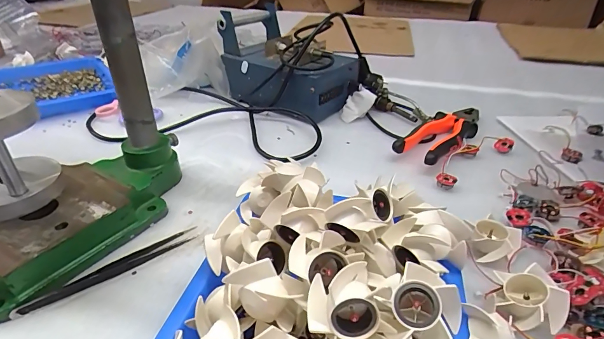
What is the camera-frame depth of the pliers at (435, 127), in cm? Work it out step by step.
Edge pixels: (402, 153), (468, 108)
Real size across the view ≈ 9.8 cm
Size in the image = √((468 - 402)² + (153 - 108)²) = 80 px
Focal length ≈ 360 px
Distance = focal length × real size / size in the image = 360 × 9.8 / 80 = 44.1 cm
